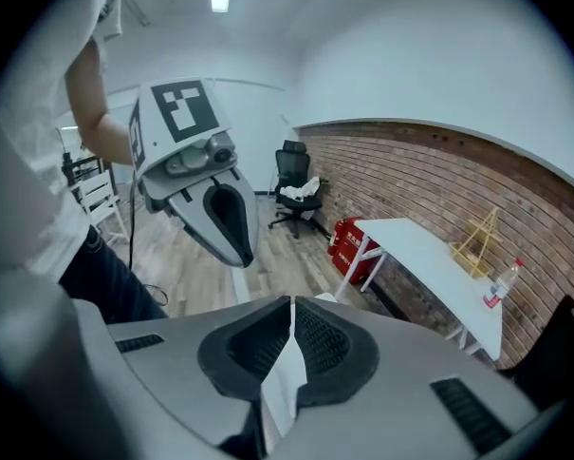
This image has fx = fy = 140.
In this picture, how far from the camera is the point at (324, 274)?
=> 4.4 feet
Tell me the distance from the viewpoint to the point at (313, 103).
=> 5.2 feet
what is distance of the point at (292, 250) to the camera
=> 5.3 feet
I'd like to know which is nearer the camera: the point at (389, 118) or the point at (238, 101).
=> the point at (389, 118)
What's the spatial distance between the point at (389, 118) and the point at (292, 250)?
=> 5.0 feet
Seen from the camera, which is farther off, the point at (278, 224) or the point at (419, 181)?
=> the point at (278, 224)
Estimate, in the real 3D scene, the distance from the point at (419, 181) to the point at (278, 224).
=> 5.5 feet
